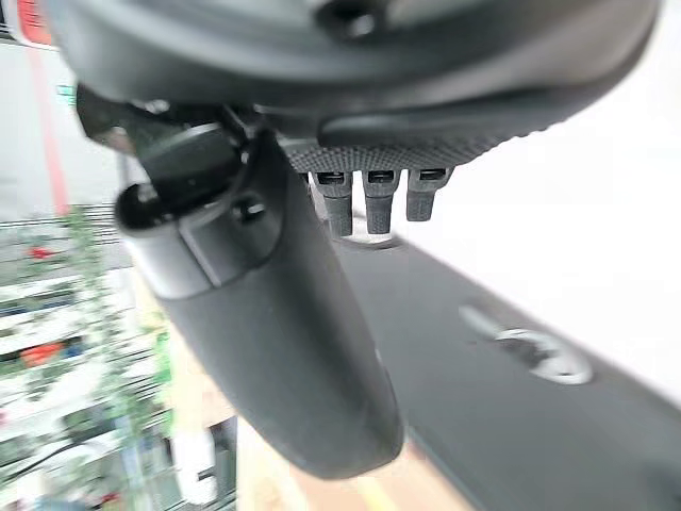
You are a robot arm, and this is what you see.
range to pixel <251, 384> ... 0.061 m
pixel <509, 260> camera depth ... 0.637 m
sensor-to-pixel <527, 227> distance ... 0.600 m
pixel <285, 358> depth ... 0.060 m
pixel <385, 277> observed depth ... 0.682 m
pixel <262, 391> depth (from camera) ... 0.062 m
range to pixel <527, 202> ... 0.593 m
